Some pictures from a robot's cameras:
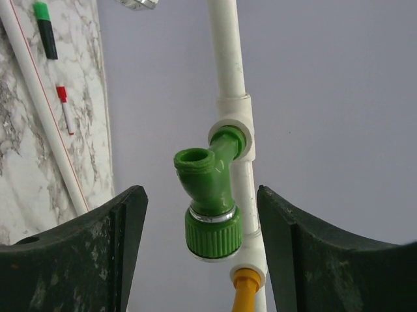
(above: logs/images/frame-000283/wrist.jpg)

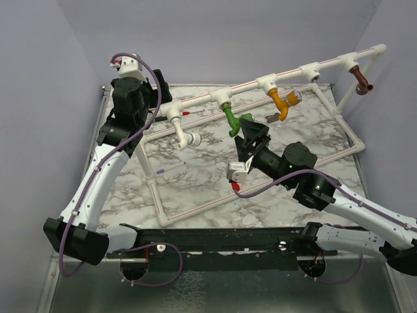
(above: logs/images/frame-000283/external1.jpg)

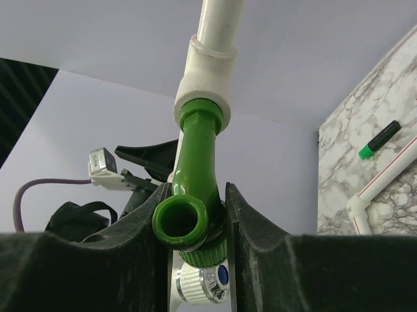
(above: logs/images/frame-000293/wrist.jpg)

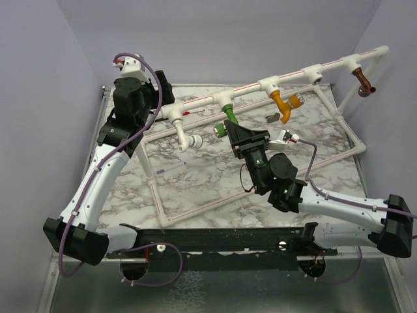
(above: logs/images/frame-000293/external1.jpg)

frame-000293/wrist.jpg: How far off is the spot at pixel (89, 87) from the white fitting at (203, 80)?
About 83.7 centimetres apart.
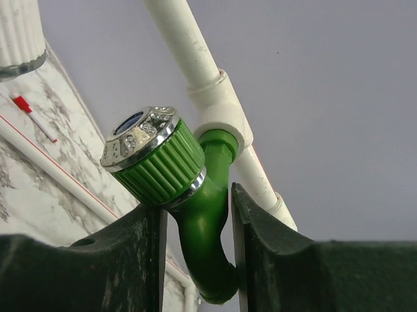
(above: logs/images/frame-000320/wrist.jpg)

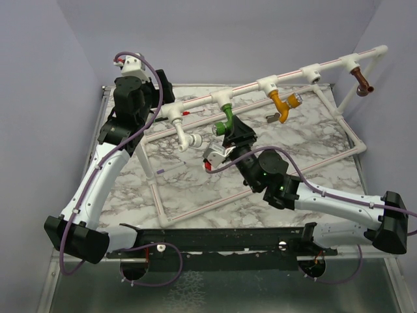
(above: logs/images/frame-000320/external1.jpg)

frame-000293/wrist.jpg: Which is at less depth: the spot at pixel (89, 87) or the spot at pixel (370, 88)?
The spot at pixel (370, 88) is nearer.
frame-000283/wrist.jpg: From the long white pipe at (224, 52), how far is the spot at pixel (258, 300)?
They're about 25.8 centimetres apart.
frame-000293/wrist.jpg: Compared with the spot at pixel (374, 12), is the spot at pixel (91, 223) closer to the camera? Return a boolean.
True
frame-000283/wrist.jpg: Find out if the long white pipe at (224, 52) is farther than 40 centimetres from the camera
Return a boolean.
False
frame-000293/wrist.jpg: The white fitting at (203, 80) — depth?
Estimated at 15.9 centimetres.
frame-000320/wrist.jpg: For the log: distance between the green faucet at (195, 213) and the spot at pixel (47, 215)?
44.5 centimetres or so.
